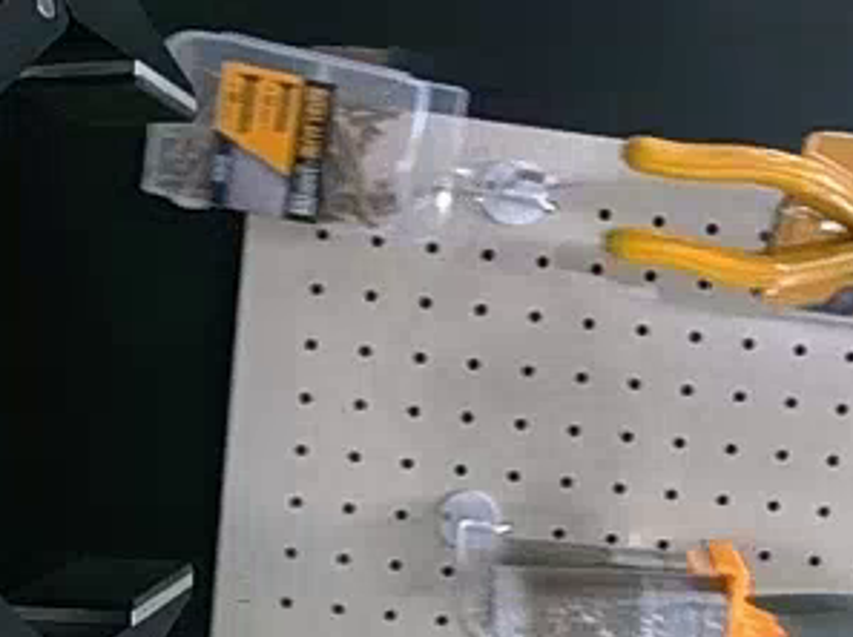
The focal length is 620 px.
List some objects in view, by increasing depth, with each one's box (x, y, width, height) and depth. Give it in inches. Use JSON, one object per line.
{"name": "metal pegboard hook", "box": [454, 161, 106, 66], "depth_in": 13.0}
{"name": "metal pegboard hook", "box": [437, 491, 74, 57], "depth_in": 13.6}

